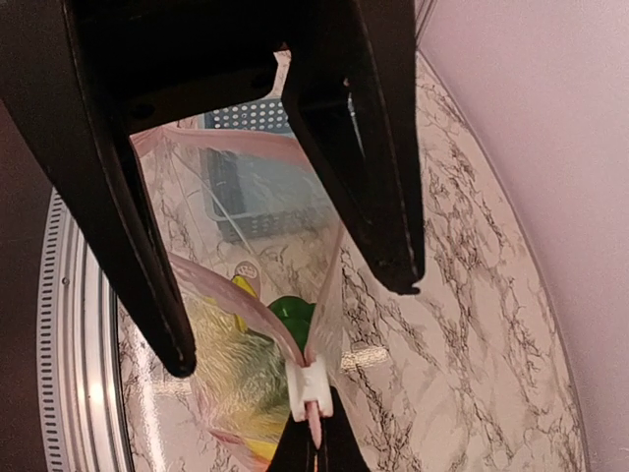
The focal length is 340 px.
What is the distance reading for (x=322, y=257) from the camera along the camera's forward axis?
489 millimetres

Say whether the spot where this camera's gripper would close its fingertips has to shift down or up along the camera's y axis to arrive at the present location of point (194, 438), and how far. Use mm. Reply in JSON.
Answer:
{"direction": "down", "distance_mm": 200}

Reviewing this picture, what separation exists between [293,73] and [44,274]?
50.8 cm

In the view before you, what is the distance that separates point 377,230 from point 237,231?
42.3 centimetres

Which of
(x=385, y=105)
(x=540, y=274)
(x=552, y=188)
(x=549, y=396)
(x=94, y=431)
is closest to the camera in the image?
(x=385, y=105)

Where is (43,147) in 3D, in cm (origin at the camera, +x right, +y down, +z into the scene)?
(-4.2, -1.4, 4.2)

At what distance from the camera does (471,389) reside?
42.3 cm

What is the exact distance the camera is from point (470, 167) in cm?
62.0

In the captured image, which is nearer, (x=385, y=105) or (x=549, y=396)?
(x=385, y=105)

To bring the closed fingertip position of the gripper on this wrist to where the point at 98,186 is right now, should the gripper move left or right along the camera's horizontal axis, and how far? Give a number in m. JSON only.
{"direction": "left", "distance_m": 0.035}

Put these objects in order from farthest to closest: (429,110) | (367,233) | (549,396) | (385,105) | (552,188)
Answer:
(429,110) > (552,188) > (549,396) > (367,233) > (385,105)

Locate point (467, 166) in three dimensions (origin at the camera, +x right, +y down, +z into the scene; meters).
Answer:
(0.323, -0.134, 0.621)

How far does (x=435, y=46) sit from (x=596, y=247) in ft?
2.110

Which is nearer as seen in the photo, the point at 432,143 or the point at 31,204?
the point at 31,204

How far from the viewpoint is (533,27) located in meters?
0.462

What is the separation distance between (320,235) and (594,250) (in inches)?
18.55

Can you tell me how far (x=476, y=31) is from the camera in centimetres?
61.6

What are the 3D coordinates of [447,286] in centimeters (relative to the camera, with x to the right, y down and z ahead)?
(22.0, 8.3, 49.4)

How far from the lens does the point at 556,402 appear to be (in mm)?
422

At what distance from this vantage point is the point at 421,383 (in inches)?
16.58

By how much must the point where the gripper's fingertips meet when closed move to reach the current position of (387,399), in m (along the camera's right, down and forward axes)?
(0.107, 0.169, 0.313)

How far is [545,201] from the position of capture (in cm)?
52.7

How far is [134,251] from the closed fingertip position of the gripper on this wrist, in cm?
7.0

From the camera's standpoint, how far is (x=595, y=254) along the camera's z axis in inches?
16.79

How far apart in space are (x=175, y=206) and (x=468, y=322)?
482mm

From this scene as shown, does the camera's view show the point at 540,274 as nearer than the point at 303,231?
No

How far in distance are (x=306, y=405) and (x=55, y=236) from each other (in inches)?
20.94
